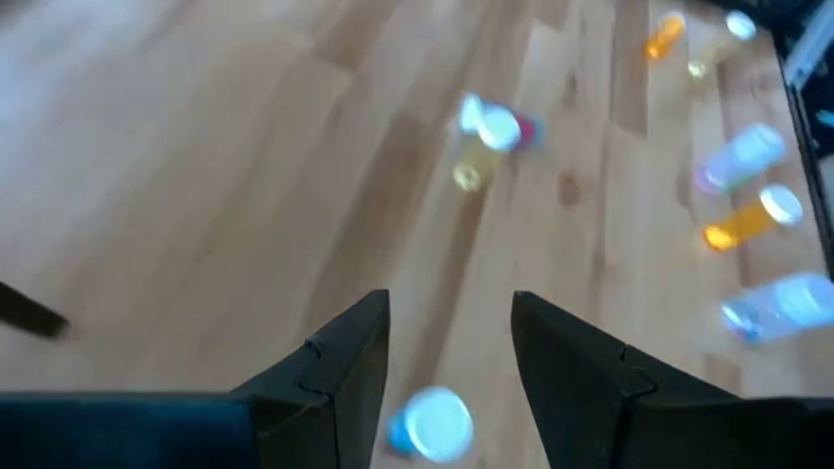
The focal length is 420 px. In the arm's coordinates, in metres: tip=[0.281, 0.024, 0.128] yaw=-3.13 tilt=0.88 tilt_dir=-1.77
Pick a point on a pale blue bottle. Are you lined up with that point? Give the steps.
Pale blue bottle: at (434, 424)
Going straight down, the gripper lands at: (373, 397)
Gap right in the picture ≈ 0.017 m
Gap up in the picture ≈ -0.019 m
Picture right, in the arm's axes = (cos(yaw), sin(yaw)) = (cos(-3.13), sin(-3.13)) = (-1.000, -0.012)
Picture up, in the arm's axes = (-sin(yaw), cos(yaw)) = (0.012, -1.000)
Move = gap right × picture right + gap up × picture up = 0.017 × (-1.000, -0.012) + (-0.019) × (0.012, -1.000) = (-0.017, 0.019) m
New position = tip + move = (0.281, 0.024) + (-0.017, 0.019) = (0.264, 0.043) m
Distance to move = √((-0.017)² + 0.019²) = 0.025 m
Lined up (within 0.02 m)? 0.025 ≥ 0.02, so no
